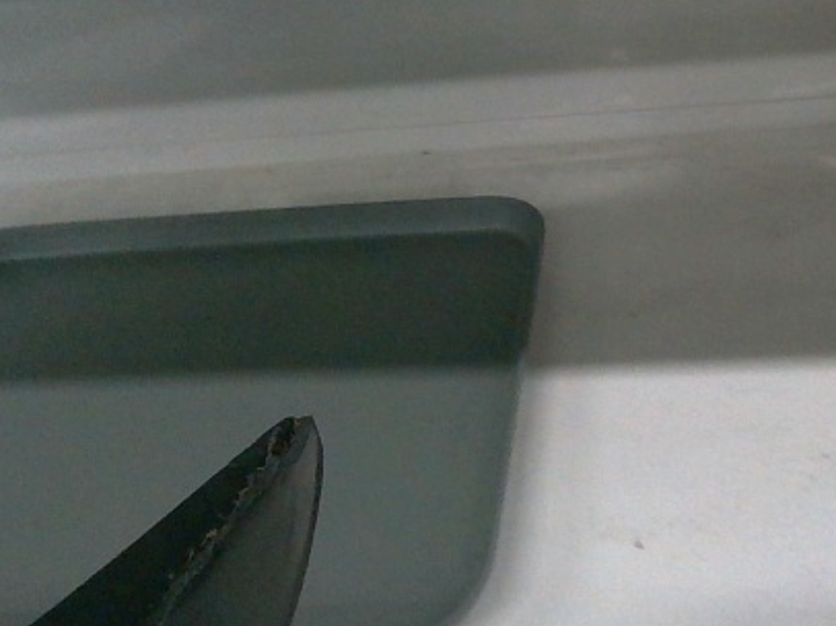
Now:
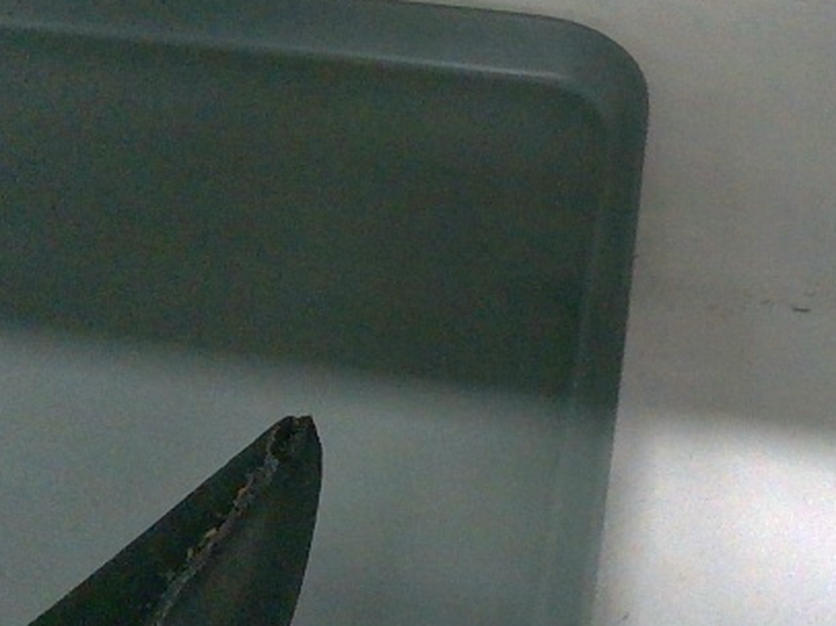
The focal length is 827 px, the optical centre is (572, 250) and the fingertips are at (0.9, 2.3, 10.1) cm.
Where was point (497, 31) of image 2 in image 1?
[462, 208]
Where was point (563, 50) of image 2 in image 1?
[497, 212]
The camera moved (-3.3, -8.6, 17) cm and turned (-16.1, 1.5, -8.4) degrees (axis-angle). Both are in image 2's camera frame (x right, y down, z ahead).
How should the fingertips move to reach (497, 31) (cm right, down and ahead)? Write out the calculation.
Match in image 1: (462, 208)
Lens distortion: small
Without the rotation = (462, 208) rotated by (16.1, -1.5, 8.4) degrees = (458, -54)
Disparity in y = -54 − 31 = -85 px
Pixels from centre = -54 − 250 = -304 px
Depth = (focal length × move down − pixels from centre × move ahead) / disparity = (827 × (-8.6) − (-304) × 17) / (-85) = (-7112.2 − (-5168)) / (-85) = -1944.2 / (-85) = 22.9 cm
Right of the camera = (x − centre x) × depth / focal length = (497 − 572) × 22.9 / 827 = -2.1 cm
Down from the camera = (y − centre y) × depth / focal length = (31 − 250) × 22.9 / 827 = -6.1 cm
Offset = (right, down, depth) − fingertips = (-2.1, -6.1, 22.9) − (0.9, 2.3, 10.1) = (-3.0, -8.4, 12.8) cm
Would the fingertips close on that exact spot? no
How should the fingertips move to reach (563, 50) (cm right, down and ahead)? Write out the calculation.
Match in image 1: (497, 212)
Lens distortion: small
Without the rotation = (497, 212) rotated by (16.1, -1.5, 8.4) degrees = (495, -43)
Disparity in y = -43 − 50 = -93 px
Pixels from centre = -43 − 250 = -293 px
Depth = (focal length × move down − pixels from centre × move ahead) / disparity = (827 × (-8.6) − (-293) × 17) / (-93) = (-7112.2 − (-4981)) / (-93) = -2131.2 / (-93) = 22.9 cm
Right of the camera = (x − centre x) × depth / focal length = (563 − 572) × 22.9 / 827 = -0.2 cm
Down from the camera = (y − centre y) × depth / focal length = (50 − 250) × 22.9 / 827 = -5.5 cm
Offset = (right, down, depth) − fingertips = (-0.2, -5.5, 22.9) − (0.9, 2.3, 10.1) = (-1.1, -7.8, 12.8) cm
Would the fingertips close on that exact spot? no
